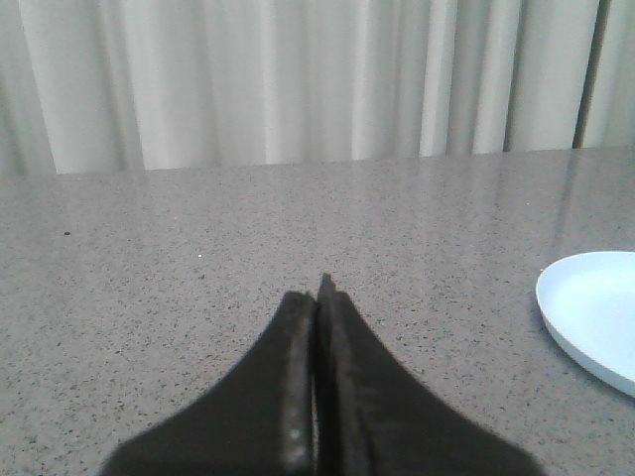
(1) Point (155, 245) closer than 1000 mm to the lens?
Solution: Yes.
(2) Say how far point (393, 323) is from point (537, 29).
Solution: Approximately 552 mm.
(3) Give me the range from the camera to point (519, 406).
Solution: Approximately 300 mm.
